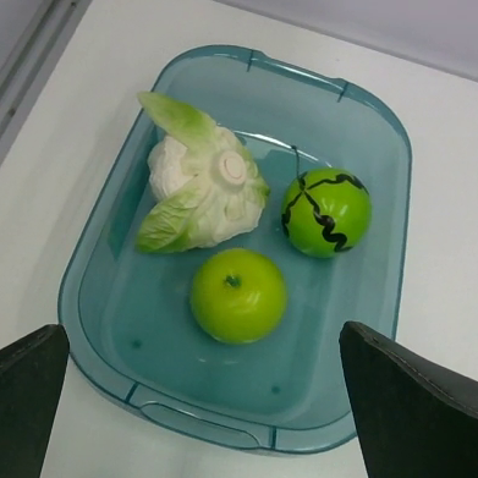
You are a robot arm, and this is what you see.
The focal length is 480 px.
Is the dark-striped green ball @ [327, 212] located at the right of the gripper, in this picture? Yes.
I need to line up with the teal tub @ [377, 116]. How far sideways (mm)? Right 171 millimeters.
Tell me the distance from the viewpoint to the teal tub. Give it in mm. Roughly 469 millimeters.
would 92 millimeters of forward travel leave the gripper short of the dark-striped green ball @ [327, 212] Yes.
Where does the plain lime ball @ [239, 294] sit, left or right, with respect to the gripper? Right.
